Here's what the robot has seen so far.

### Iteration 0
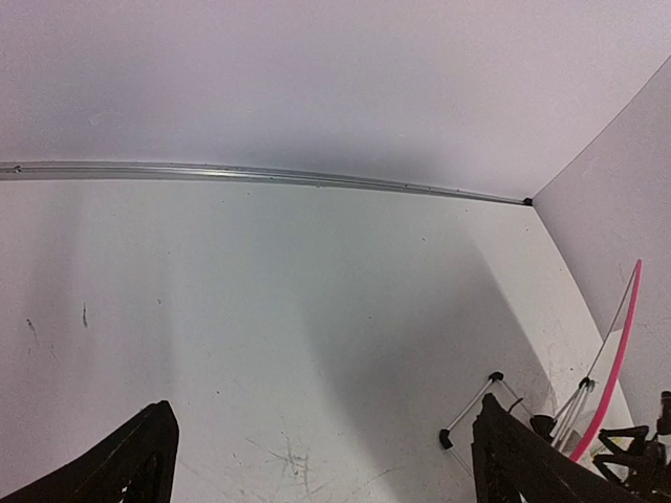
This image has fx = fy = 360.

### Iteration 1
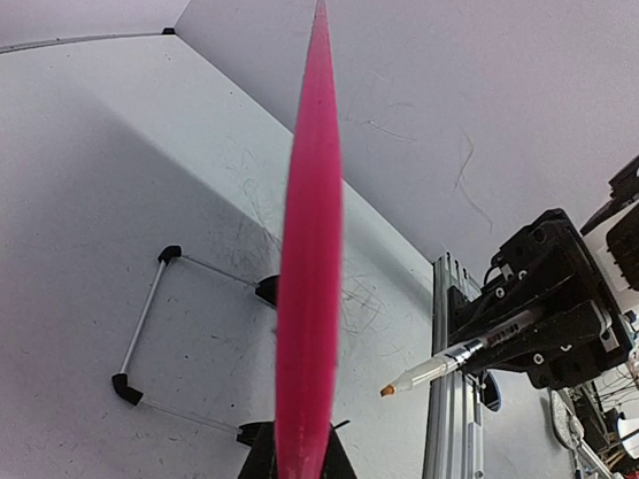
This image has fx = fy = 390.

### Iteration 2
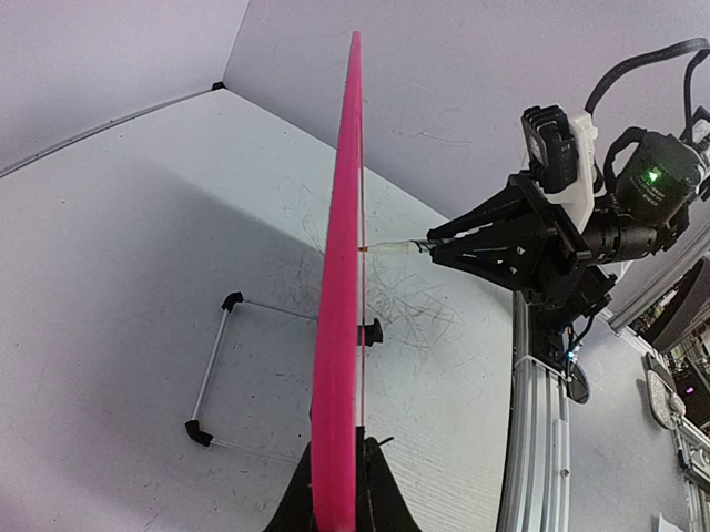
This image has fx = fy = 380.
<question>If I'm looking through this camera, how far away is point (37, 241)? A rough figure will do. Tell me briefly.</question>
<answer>Close to 31 centimetres.</answer>
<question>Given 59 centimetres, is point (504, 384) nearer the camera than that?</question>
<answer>yes</answer>
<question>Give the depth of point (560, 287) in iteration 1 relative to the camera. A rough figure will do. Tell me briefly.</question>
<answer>18 centimetres, roughly.</answer>
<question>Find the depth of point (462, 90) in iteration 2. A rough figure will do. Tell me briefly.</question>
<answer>62 centimetres or so.</answer>
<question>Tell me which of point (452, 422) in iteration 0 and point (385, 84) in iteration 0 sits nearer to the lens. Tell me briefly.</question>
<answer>Looks like point (452, 422) in iteration 0.</answer>
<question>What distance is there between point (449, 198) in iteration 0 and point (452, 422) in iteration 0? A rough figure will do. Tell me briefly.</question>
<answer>Looks like 43 centimetres.</answer>
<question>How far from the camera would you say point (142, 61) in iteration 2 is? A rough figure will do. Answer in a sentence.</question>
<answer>The depth is 50 centimetres.</answer>
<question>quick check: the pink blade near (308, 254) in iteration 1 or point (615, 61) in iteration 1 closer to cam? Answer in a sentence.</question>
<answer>It looks like the pink blade near (308, 254) in iteration 1 is nearer.</answer>
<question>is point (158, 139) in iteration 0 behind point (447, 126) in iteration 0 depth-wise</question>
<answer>no</answer>
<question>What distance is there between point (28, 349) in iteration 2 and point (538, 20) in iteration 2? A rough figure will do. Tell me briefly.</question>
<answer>Just about 82 centimetres.</answer>
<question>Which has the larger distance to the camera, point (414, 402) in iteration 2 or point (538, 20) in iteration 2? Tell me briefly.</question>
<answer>Looks like point (538, 20) in iteration 2.</answer>
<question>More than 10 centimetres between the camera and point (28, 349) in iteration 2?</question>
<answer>yes</answer>
